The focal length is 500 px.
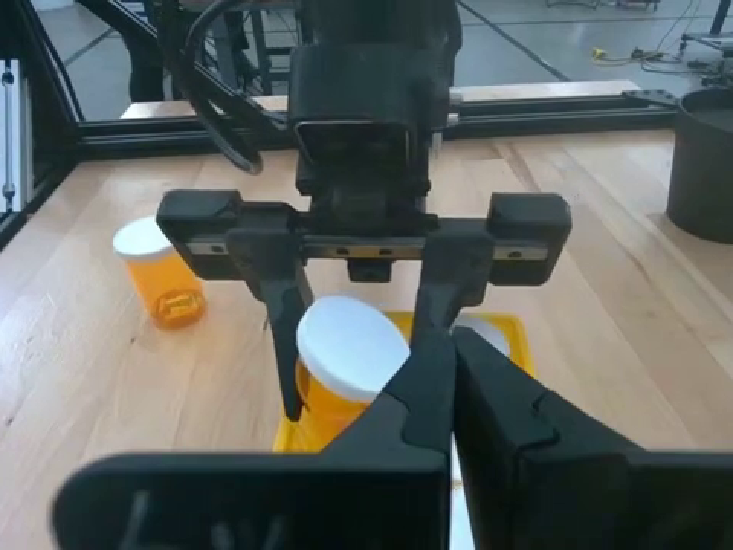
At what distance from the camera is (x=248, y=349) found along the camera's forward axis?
327 mm

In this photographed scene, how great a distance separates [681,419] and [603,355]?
0.188ft

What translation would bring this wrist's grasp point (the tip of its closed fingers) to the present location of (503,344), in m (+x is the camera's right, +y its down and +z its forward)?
(0.047, 0.015, 0.127)

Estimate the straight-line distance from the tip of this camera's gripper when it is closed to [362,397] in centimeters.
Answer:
7.1

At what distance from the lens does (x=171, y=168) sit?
54.8 cm

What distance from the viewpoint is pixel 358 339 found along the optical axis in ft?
0.603

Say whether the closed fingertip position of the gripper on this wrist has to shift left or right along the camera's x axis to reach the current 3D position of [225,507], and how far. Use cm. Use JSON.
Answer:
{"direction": "left", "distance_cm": 2.9}

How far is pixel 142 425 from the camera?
0.285 metres

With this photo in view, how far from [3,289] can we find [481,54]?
3.868m

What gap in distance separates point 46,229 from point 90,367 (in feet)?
0.650

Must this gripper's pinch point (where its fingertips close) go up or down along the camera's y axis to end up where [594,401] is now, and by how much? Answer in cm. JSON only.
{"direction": "down", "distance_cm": 5.5}

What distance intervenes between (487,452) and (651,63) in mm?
4340

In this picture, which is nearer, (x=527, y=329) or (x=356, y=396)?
(x=356, y=396)

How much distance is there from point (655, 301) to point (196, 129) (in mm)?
505

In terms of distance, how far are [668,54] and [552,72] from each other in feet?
4.018

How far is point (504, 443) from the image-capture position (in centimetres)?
6.4

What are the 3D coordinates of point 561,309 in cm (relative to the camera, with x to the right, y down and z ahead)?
(13.9, 2.4, 34.3)

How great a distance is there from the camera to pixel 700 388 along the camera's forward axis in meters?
0.281

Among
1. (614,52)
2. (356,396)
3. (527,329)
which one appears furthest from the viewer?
(614,52)

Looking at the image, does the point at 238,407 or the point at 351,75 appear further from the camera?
the point at 238,407

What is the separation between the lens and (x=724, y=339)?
0.310 metres

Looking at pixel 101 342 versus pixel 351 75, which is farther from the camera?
pixel 101 342

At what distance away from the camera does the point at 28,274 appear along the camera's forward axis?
15.95 inches

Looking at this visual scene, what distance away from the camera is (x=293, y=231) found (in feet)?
0.751

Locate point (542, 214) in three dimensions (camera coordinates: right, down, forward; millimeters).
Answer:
(78, -26, 212)

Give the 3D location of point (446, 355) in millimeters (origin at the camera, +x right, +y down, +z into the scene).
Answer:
(15, 14, 89)

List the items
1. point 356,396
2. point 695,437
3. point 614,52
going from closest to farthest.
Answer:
point 356,396 < point 695,437 < point 614,52
